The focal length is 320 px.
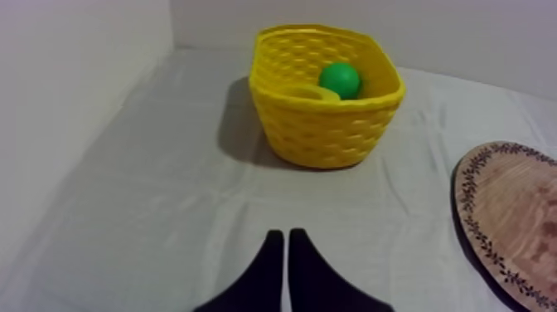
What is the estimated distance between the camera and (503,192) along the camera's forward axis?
14.68 inches

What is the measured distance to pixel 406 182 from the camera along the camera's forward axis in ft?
1.32

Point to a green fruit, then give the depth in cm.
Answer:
[340, 79], 49.2 cm

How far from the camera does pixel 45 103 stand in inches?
14.00

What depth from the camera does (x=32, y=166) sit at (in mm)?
342

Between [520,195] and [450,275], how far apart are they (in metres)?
0.20

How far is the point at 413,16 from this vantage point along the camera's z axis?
60.4 cm

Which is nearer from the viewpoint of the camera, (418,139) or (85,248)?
(85,248)

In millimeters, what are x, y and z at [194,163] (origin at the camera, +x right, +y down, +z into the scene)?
(-114, 6, 428)

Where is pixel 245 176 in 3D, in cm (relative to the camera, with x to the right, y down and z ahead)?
(-4.1, 2.2, 40.8)

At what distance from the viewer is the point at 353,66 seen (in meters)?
0.53

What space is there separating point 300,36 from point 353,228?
34.5 centimetres

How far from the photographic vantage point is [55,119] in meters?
0.38

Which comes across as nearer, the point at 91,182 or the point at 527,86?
the point at 91,182

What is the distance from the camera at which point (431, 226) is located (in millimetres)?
347

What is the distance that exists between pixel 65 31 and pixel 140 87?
236 mm

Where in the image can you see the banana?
[312, 94]

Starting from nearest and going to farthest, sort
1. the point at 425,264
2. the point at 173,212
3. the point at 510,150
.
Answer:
the point at 425,264
the point at 173,212
the point at 510,150

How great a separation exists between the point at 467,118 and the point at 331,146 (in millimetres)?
327
